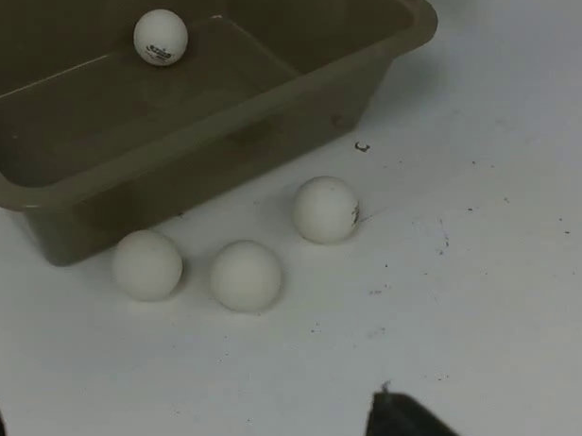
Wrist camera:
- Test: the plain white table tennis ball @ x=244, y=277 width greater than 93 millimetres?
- no
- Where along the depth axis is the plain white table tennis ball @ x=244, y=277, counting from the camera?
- 468 millimetres
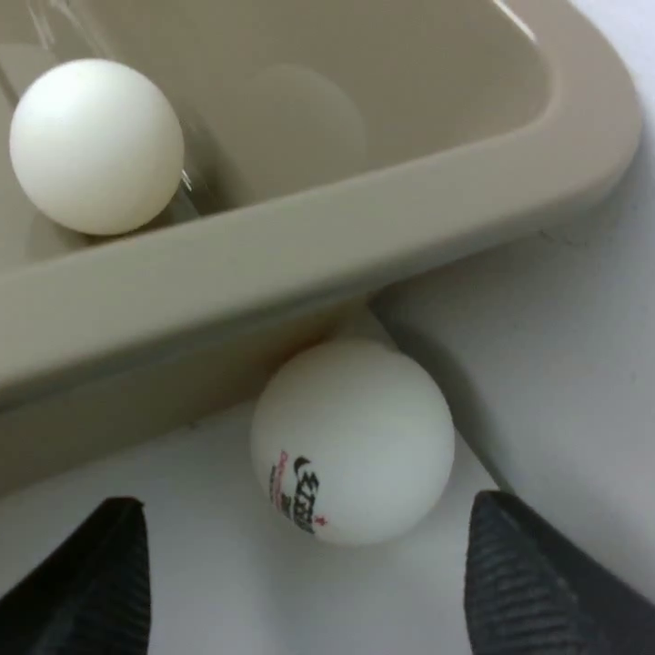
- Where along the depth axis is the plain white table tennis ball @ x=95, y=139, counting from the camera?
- 180 millimetres
